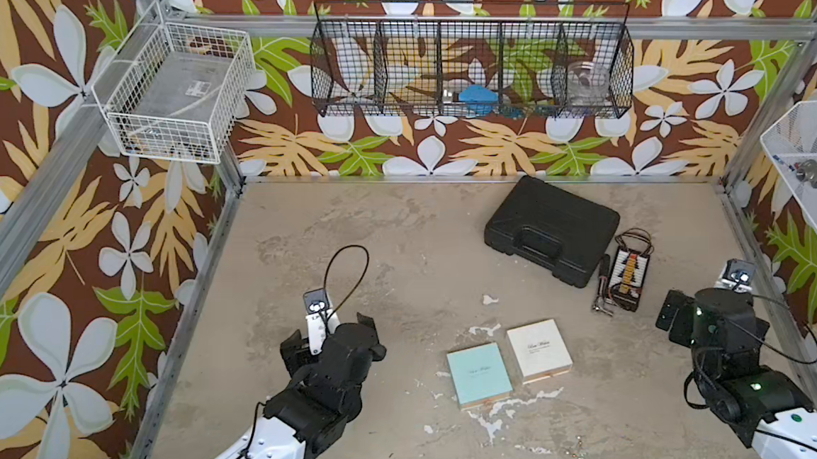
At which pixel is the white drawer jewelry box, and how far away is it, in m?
(539, 348), 0.924 m
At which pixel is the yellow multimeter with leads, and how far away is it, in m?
(630, 266), 1.060 m
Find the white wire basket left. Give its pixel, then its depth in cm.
(173, 93), 86.3 cm
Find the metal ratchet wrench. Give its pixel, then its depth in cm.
(602, 304), 100.3 cm
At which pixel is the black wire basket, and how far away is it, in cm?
(395, 60), 100.1 cm
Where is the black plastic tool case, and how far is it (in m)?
(567, 234), 1.064 m
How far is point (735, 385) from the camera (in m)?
0.586
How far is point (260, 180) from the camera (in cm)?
125.9
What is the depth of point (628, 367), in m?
0.940
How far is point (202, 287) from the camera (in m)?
1.098
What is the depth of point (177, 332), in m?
1.030
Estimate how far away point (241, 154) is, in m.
1.219
